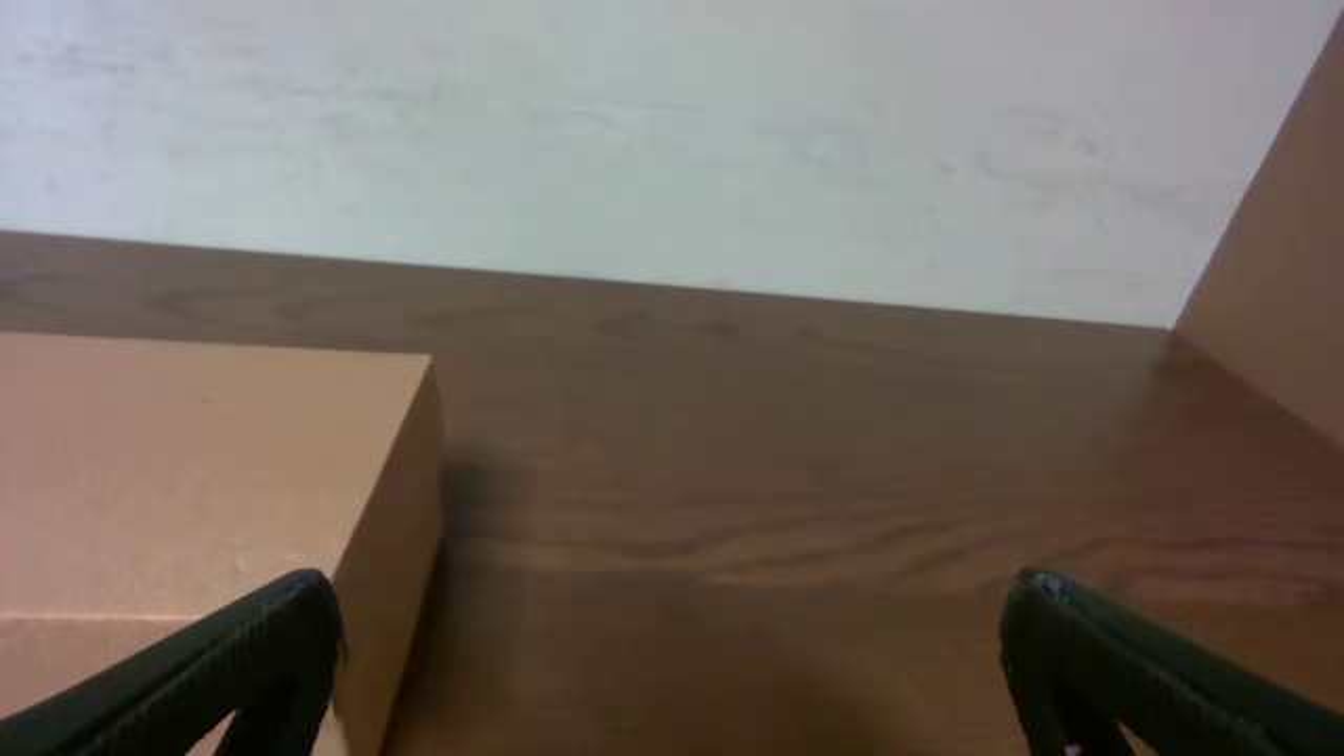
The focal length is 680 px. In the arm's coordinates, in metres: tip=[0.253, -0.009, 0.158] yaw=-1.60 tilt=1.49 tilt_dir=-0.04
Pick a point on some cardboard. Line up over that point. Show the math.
Cardboard: at (217, 465)
Spot straight below the gripper: below the picture
Offset right in the picture ≈ -0.134 m
Offset up in the picture ≈ 0.102 m
Picture right, in the arm's axes = (cos(yaw), sin(yaw)) = (cos(-1.60), sin(-1.60)) = (-0.029, -1.000)
Picture up, in the arm's axes = (-sin(yaw), cos(yaw)) = (1.000, -0.029)
Move = offset right · picture right + offset up · picture up = -0.134 · (-0.029, -1.000) + 0.102 · (1.000, -0.029) = (0.106, 0.131) m
New position = tip + move = (0.253, -0.009) + (0.106, 0.131) = (0.359, 0.122) m
Distance to move = √(0.106² + 0.131²) = 0.169 m
Already lined up (within 0.02 m)? 0.169 ≥ 0.02, so no
